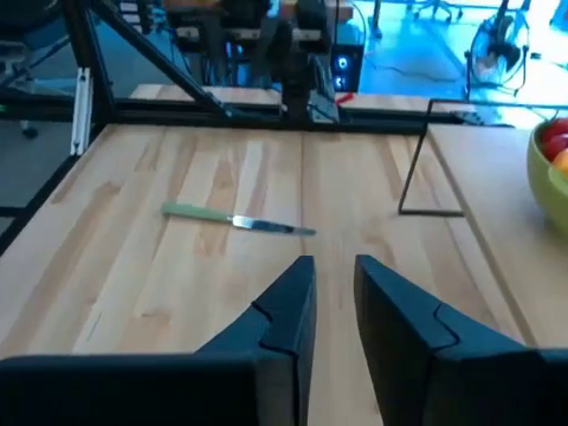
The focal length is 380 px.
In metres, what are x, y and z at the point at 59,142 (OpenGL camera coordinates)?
(-1.252, 0.395, -2.209)

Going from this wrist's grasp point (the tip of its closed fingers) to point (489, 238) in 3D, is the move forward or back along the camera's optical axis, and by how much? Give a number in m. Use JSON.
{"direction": "forward", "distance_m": 0.209}

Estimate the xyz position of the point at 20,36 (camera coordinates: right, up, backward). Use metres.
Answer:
(-1.264, 0.852, -1.900)

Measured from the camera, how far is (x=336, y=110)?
74.4 cm

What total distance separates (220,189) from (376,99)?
1.478ft

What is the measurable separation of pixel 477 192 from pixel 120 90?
745 millimetres

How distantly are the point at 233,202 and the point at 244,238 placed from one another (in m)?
0.075

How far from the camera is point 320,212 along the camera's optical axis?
0.565 metres

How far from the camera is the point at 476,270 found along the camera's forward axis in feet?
1.583

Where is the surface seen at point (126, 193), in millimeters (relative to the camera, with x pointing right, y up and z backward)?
(-235, 29, -588)

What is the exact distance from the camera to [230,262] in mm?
489

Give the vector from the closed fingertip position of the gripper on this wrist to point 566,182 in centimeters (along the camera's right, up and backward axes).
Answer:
(18.6, 4.0, -15.4)

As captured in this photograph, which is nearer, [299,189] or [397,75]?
[299,189]

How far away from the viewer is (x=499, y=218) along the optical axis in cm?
33.6

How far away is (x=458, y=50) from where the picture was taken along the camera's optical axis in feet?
10.911

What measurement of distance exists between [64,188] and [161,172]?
0.141m

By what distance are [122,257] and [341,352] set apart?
292 mm

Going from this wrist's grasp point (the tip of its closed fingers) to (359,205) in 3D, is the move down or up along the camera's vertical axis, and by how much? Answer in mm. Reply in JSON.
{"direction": "up", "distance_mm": 30}

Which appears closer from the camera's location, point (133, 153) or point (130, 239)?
point (130, 239)

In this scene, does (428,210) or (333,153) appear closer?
(428,210)

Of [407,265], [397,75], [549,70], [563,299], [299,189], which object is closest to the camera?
[563,299]

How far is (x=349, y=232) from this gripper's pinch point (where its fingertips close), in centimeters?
43.1

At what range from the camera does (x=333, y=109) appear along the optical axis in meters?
0.744

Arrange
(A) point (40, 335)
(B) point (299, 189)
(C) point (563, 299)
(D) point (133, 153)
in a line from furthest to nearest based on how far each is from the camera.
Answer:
(D) point (133, 153), (B) point (299, 189), (A) point (40, 335), (C) point (563, 299)

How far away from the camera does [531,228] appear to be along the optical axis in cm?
32.5

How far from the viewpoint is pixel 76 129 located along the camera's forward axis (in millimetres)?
668

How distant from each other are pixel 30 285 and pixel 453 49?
3760 millimetres
